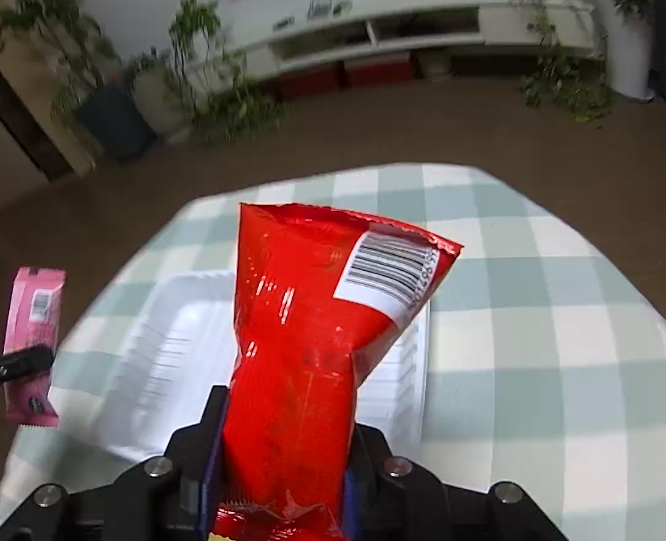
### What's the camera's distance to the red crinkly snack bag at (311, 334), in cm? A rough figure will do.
About 9 cm.

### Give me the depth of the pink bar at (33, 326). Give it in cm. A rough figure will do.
About 19 cm.

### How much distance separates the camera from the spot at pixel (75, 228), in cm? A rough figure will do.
About 180 cm.

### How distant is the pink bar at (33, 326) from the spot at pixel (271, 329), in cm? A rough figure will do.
About 21 cm.

